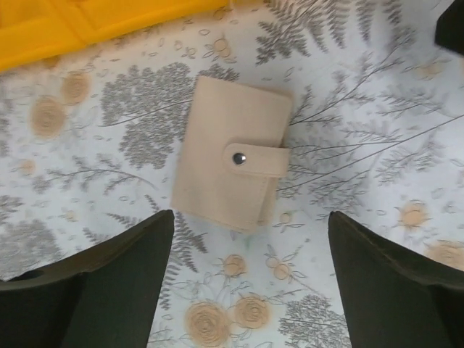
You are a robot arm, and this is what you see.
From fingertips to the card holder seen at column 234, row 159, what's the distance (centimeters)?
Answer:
My estimate: 8.5 cm.
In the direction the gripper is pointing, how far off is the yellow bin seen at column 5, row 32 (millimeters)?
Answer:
157 mm more.
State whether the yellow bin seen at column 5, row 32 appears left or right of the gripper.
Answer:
Left, that's it.
